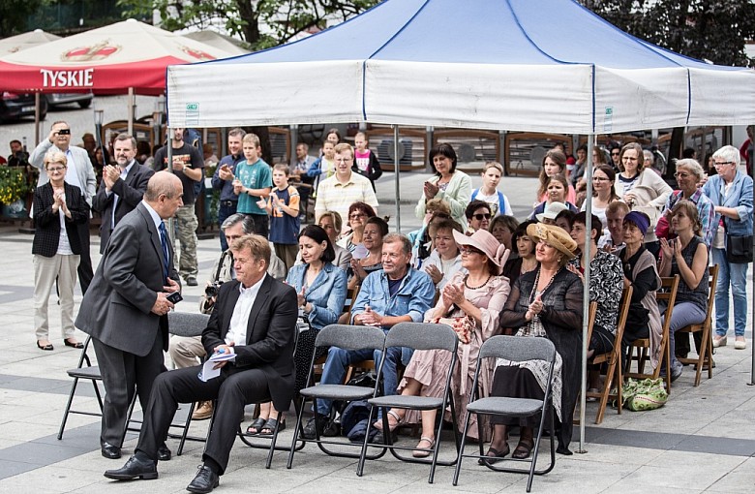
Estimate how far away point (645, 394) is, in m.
8.547
